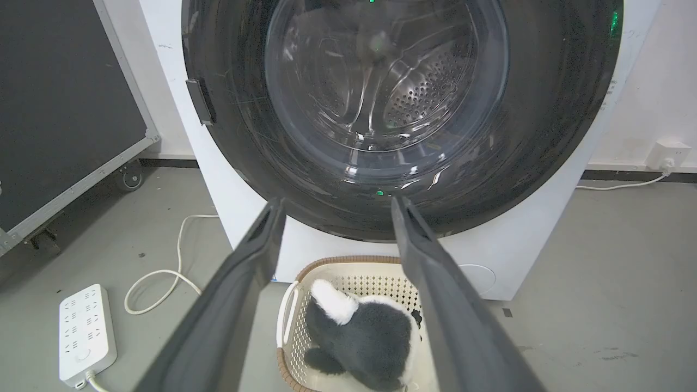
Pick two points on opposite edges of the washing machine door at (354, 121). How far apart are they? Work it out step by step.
True size ≈ 46.7 cm
Edges: (207, 121), (592, 121)
Apparent size = 592 - 207 = 385 px
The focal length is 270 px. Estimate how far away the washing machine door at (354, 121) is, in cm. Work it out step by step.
Depth = focal length * true size / apparent size = 270 * 46.7 / 385 = 32.8 cm
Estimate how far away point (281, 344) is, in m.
0.39
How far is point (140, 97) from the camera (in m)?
0.98
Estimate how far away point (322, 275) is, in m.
0.52
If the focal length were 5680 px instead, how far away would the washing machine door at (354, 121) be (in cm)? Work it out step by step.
Depth = focal length * true size / apparent size = 5680 * 46.7 / 385 = 689.0 cm
